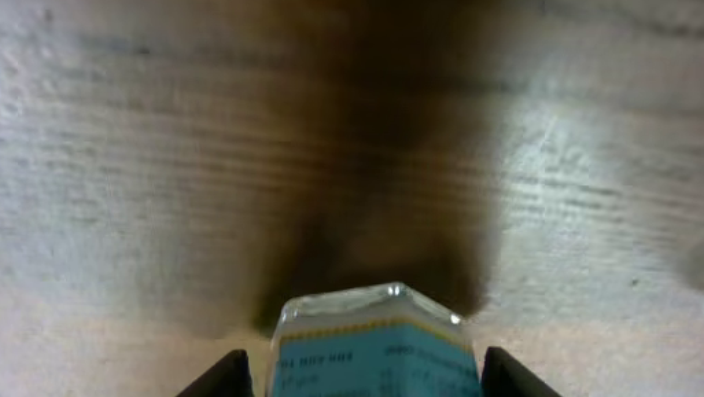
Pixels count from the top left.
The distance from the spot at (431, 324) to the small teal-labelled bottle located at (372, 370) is 1.5 cm.
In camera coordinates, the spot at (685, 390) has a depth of 14.2 cm.
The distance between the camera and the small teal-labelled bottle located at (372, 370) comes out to 7.1 cm.
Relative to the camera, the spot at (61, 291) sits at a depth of 8.1 cm.
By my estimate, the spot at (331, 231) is 6.9 cm from the camera.
